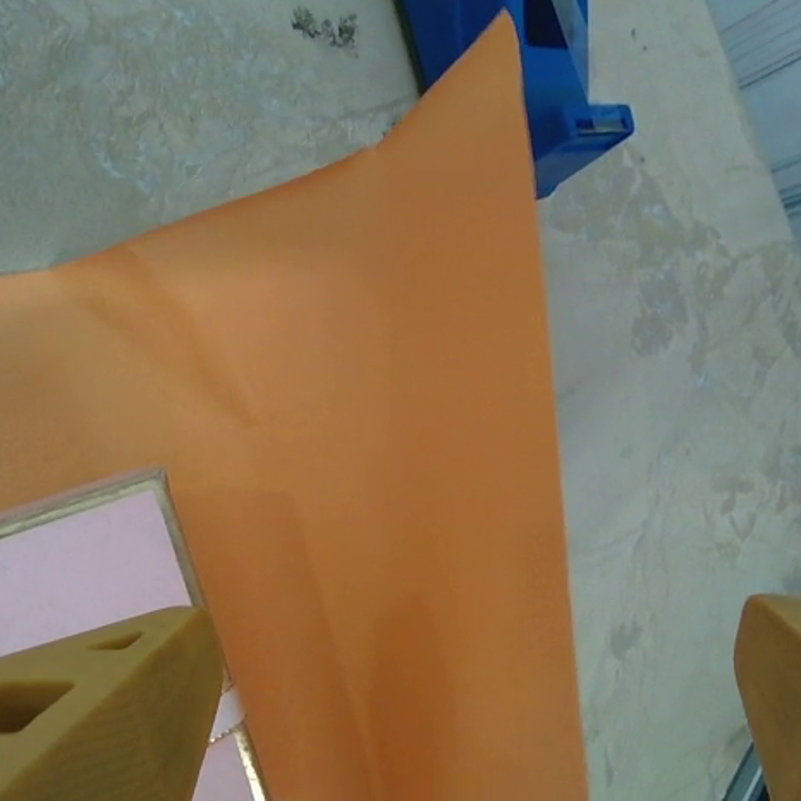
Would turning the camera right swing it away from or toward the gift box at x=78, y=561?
away from
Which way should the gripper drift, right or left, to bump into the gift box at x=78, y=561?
left
